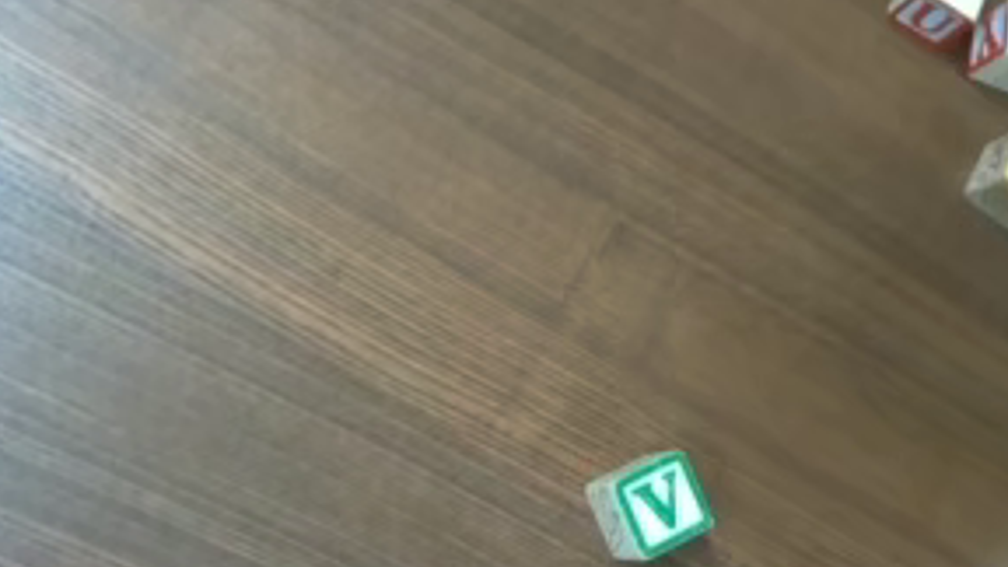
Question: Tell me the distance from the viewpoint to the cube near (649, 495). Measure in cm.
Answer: 39.3 cm

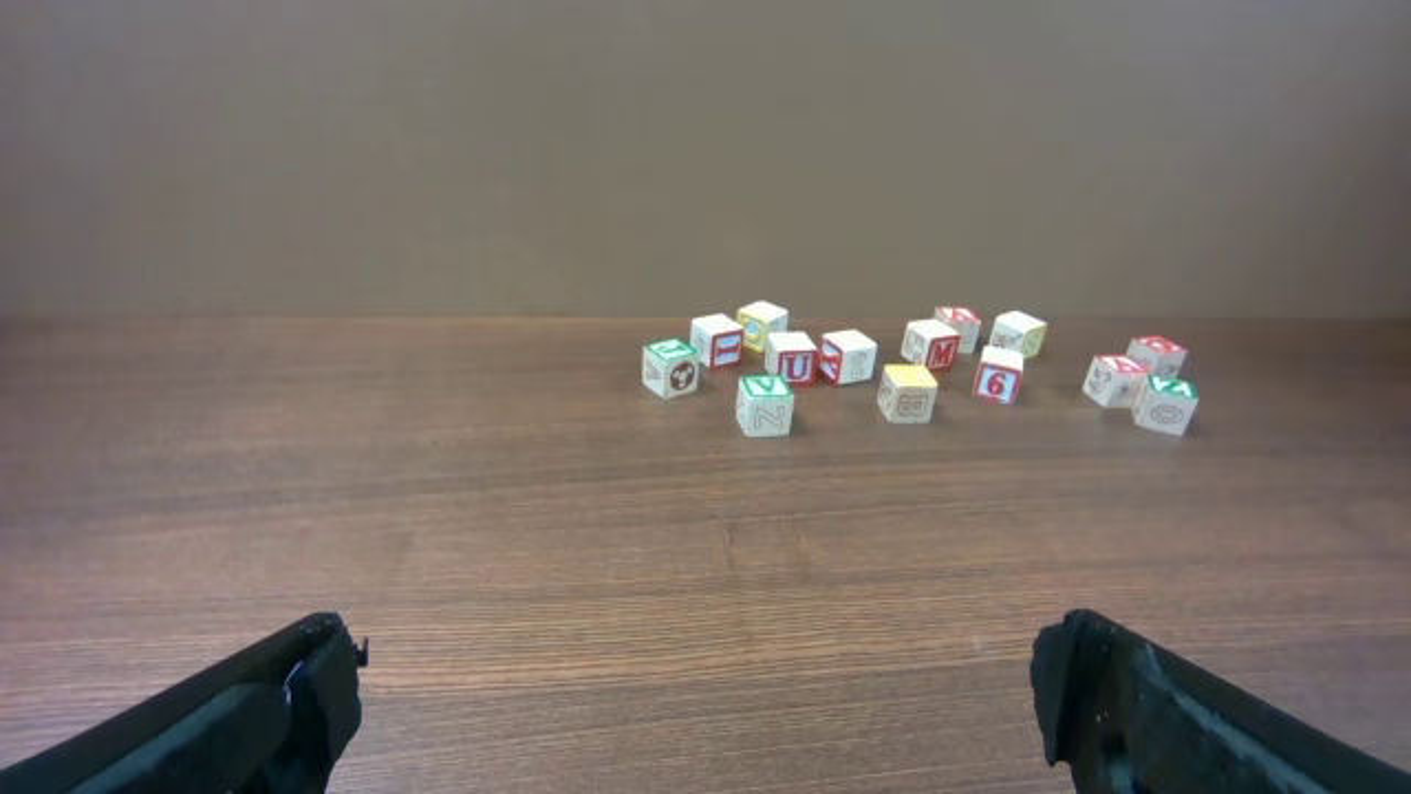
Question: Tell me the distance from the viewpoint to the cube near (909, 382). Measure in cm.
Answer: 48.6 cm

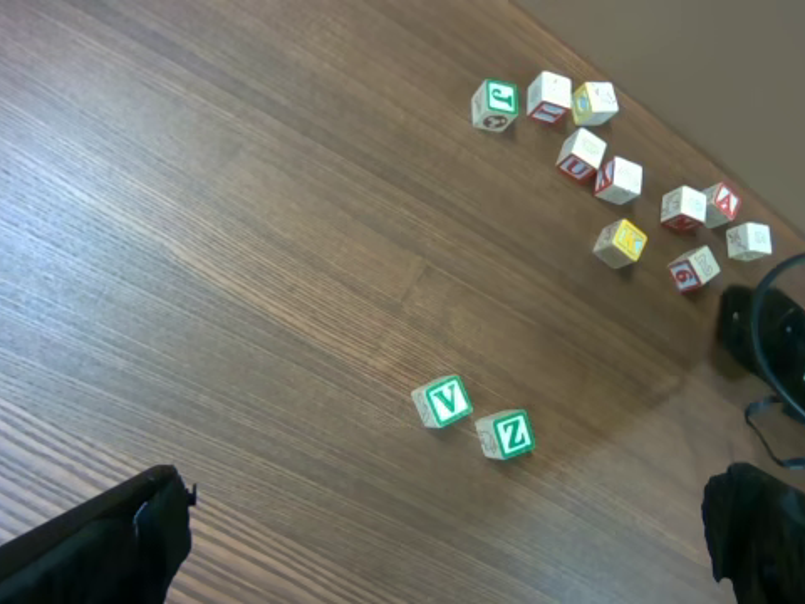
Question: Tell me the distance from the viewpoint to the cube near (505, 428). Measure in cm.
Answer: 40.5 cm

